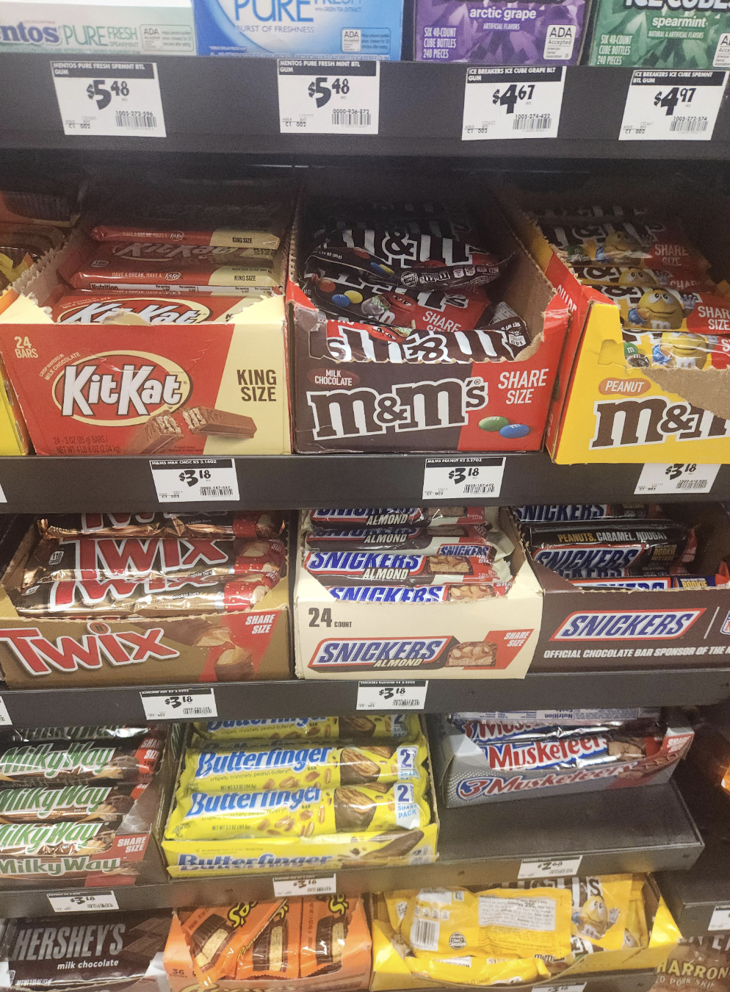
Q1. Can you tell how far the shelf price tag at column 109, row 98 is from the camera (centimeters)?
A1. 55.6 centimeters

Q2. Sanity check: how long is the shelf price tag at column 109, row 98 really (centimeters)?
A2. 7.5 centimeters

